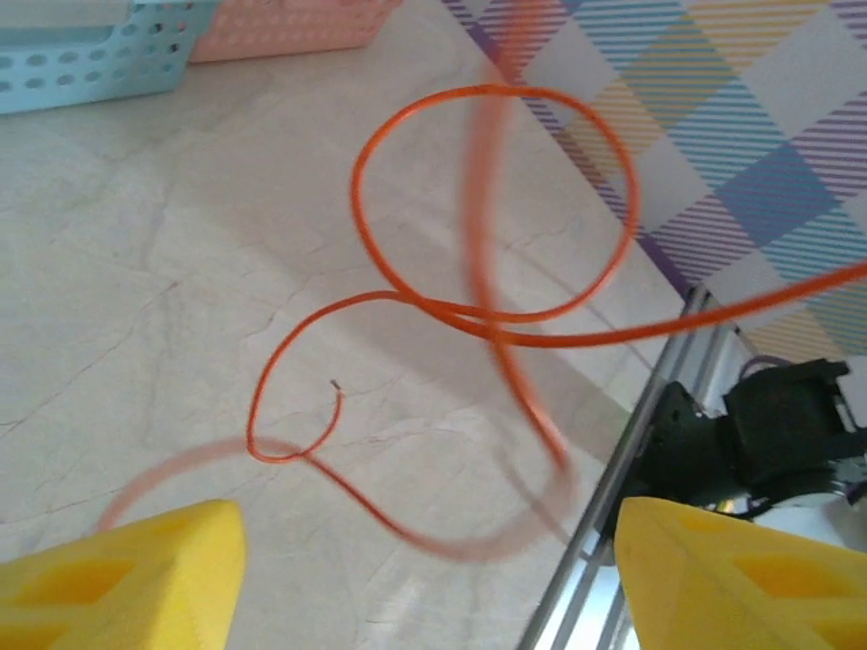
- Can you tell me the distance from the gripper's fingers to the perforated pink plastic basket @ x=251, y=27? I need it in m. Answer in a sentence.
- The separation between the fingertips and the perforated pink plastic basket @ x=251, y=27 measures 0.372 m.
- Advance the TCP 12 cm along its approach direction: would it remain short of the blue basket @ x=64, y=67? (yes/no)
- Yes.
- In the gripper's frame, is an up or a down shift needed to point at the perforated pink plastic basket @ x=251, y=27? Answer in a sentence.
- For pointing at the perforated pink plastic basket @ x=251, y=27, the required vertical shift in gripper coordinates is up.
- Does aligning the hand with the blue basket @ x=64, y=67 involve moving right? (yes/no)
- No.
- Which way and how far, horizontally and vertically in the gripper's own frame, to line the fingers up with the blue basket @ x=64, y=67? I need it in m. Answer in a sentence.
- In the tool frame, pointing the fingers straight at the blue basket @ x=64, y=67 calls for a shift of 0.181 m left and 0.074 m up.
